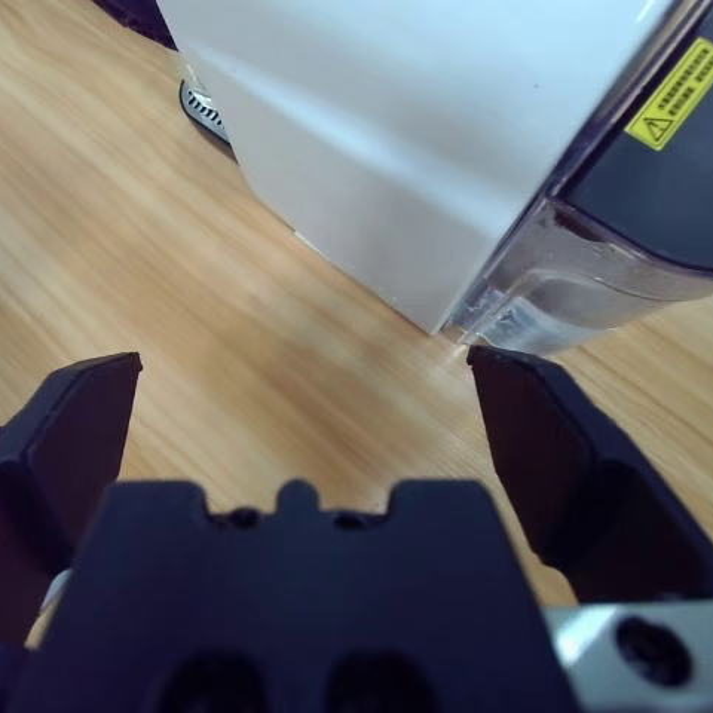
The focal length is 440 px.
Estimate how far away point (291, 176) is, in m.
0.247
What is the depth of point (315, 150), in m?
0.202
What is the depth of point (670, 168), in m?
0.131
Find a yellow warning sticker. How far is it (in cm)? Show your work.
Position in the image: (673, 92)
Edge pixels: (663, 81), (696, 106)
Apparent size = sqrt((696 - 663)^2 + (106 - 81)^2) = 41 px
Real size: about 1.3 cm
Distance = focal length * real size / apparent size = 440 * 1.3 / 41 = 14.0 cm
